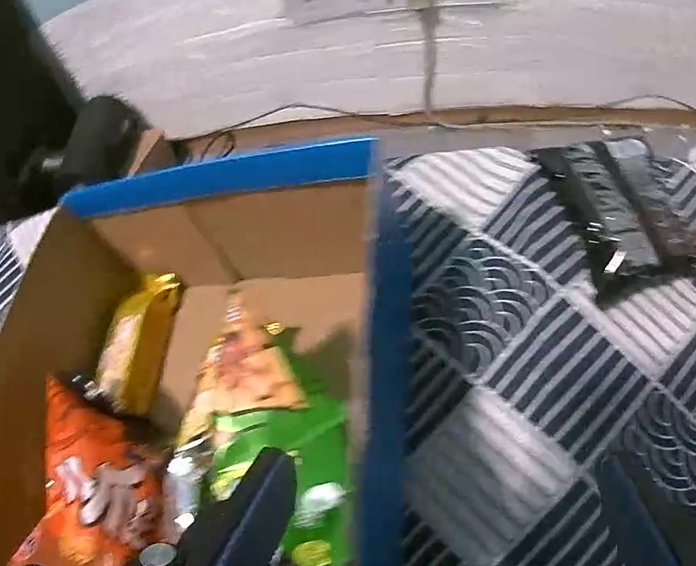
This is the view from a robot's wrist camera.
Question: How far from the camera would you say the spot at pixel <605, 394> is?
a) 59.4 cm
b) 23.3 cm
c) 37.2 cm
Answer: b

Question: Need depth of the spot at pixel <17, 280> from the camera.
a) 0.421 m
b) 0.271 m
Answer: a

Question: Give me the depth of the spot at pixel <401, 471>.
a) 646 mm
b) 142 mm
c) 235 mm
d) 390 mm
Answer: c

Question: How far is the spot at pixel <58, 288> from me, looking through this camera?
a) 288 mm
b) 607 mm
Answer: a

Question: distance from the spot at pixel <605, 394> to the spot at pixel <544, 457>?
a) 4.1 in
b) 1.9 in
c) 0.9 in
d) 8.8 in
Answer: b

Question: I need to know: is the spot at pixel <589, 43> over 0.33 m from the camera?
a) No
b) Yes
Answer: b

